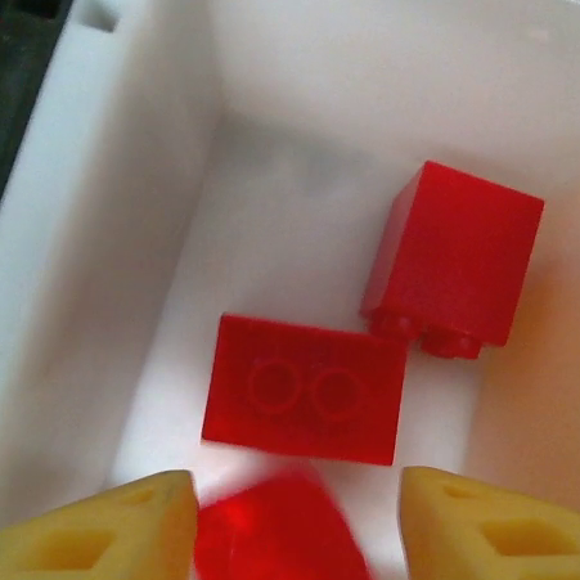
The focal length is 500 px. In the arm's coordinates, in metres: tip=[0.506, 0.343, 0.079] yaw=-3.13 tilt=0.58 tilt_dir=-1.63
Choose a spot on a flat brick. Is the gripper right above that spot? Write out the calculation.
Flat brick: at (305, 389)
Going straight down, the gripper lands at: (292, 467)
Gap right in the picture: about 0.003 m
Gap up in the picture: about 0.018 m
Picture right, in the arm's axes = (cos(yaw), sin(yaw)) = (cos(-3.13), sin(-3.13)) = (-1.000, -0.012)
Picture up, in the arm's axes = (-sin(yaw), cos(yaw)) = (0.012, -1.000)
Move = gap right * picture right + gap up * picture up = 0.003 * (-1.000, -0.012) + 0.018 * (0.012, -1.000) = (-0.003, -0.018) m
Goal = tip + move = (0.506, 0.343) + (-0.003, -0.018) = (0.503, 0.325) m
Distance to move = sqrt((-0.003)^2 + (-0.018)^2) = 0.018 m
Lined up (within 0.02 m)? 0.018 < 0.02, so yes
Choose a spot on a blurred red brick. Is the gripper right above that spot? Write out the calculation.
Blurred red brick: at (282, 547)
Going straight down, the gripper lands at: (292, 467)
Gap right in the picture: about -0.003 m
Gap up in the picture: about -0.019 m
Picture right, in the arm's axes = (cos(yaw), sin(yaw)) = (cos(-3.13), sin(-3.13)) = (-1.000, -0.012)
Picture up, in the arm's axes = (-sin(yaw), cos(yaw)) = (0.012, -1.000)
Move = gap right * picture right + gap up * picture up = -0.003 * (-1.000, -0.012) + (-0.019) * (0.012, -1.000) = (0.003, 0.019) m
Goal = tip + move = (0.506, 0.343) + (0.003, 0.019) = (0.509, 0.362) m
Distance to move = sqrt(0.003^2 + 0.019^2) = 0.019 m
Lined up (within 0.02 m)? 0.019 < 0.02, so yes
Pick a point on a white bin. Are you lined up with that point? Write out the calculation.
White bin: at (121, 225)
Going straight down, the gripper lands at: (292, 467)
Gap right in the picture: about -0.033 m
Gap up in the picture: about 0.050 m
Picture right, in the arm's axes = (cos(yaw), sin(yaw)) = (cos(-3.13), sin(-3.13)) = (-1.000, -0.012)
Picture up, in the arm's axes = (-sin(yaw), cos(yaw)) = (0.012, -1.000)
Move = gap right * picture right + gap up * picture up = -0.033 * (-1.000, -0.012) + 0.050 * (0.012, -1.000) = (0.034, -0.050) m
Goal = tip + move = (0.506, 0.343) + (0.034, -0.050) = (0.540, 0.293) m
Distance to move = sqrt(0.034^2 + (-0.050)^2) = 0.060 m
Lined up (within 0.02 m)? 0.060 >= 0.02, so no
